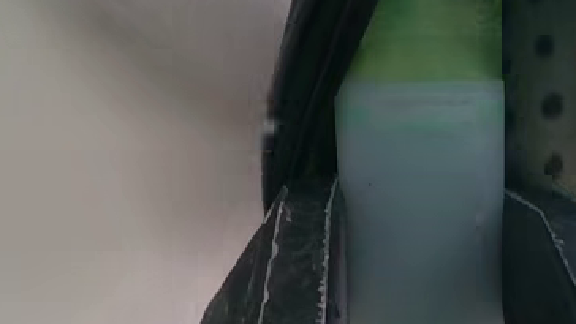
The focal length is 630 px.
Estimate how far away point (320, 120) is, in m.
0.089
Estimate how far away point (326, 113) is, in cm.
8.9
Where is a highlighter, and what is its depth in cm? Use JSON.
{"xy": [426, 157], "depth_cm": 8.6}
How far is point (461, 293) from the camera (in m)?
0.087
